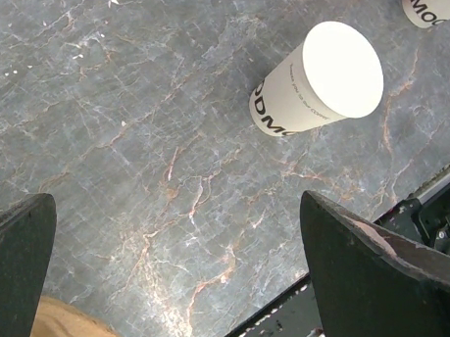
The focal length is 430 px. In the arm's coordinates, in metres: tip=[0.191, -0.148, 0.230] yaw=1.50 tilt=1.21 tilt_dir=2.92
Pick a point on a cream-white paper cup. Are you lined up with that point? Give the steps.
Cream-white paper cup: at (320, 89)
Spot straight below the gripper: (77, 245)
Gap right in the image ≈ 0.172 m
Gap up in the image ≈ 0.120 m
Image right, in the arm's axes = (cos(yaw), sin(yaw)) = (cos(1.50), sin(1.50)) = (0.071, 0.997)
Image up, in the arm's axes = (-sin(yaw), cos(yaw)) = (-0.997, 0.071)
Move = gap right * image right + gap up * image up = 0.172 * (0.071, 0.997) + 0.120 * (-0.997, 0.071) = (-0.107, 0.180) m
Target = tip + move = (0.191, -0.148) + (-0.107, 0.180) = (0.084, 0.032) m
Distance to move = sqrt((-0.107)^2 + 0.180^2) = 0.209 m
Lined up (within 0.02 m)? 0.209 >= 0.02, so no
